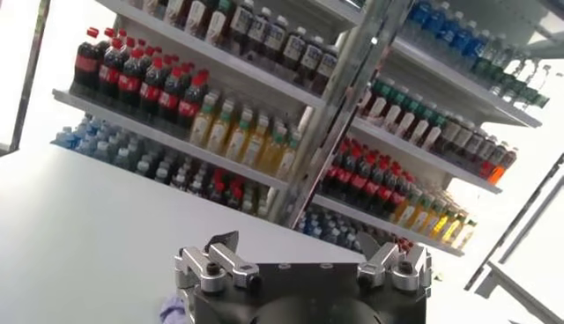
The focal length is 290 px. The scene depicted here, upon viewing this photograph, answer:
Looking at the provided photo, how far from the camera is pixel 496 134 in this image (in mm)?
1685

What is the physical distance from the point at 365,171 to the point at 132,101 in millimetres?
962

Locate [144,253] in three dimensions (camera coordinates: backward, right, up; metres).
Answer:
(-0.409, -0.194, -0.122)

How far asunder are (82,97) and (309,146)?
835 millimetres

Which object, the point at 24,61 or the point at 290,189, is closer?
the point at 290,189

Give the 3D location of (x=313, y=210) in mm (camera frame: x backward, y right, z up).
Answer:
(-1469, 157, -222)

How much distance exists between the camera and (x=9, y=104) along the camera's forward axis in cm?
159.8

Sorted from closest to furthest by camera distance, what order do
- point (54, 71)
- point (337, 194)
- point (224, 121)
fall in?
point (224, 121) → point (337, 194) → point (54, 71)

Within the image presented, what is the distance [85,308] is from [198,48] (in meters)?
0.922

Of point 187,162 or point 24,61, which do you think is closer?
point 187,162

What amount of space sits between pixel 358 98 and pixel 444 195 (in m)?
0.816

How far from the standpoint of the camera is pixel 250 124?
1.155m

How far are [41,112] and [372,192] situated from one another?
5.673 ft

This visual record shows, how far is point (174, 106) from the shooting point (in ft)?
3.514

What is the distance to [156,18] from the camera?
97.1cm

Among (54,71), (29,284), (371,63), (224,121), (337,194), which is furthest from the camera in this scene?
(54,71)

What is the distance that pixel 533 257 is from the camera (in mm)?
2258

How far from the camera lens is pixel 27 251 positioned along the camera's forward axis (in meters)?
0.331

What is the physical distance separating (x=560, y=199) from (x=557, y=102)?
1248 mm

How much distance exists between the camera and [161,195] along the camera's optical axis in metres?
0.560

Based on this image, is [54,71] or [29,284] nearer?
[29,284]

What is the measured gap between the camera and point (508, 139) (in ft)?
5.321

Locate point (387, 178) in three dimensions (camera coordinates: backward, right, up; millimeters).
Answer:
(-1287, 467, -51)
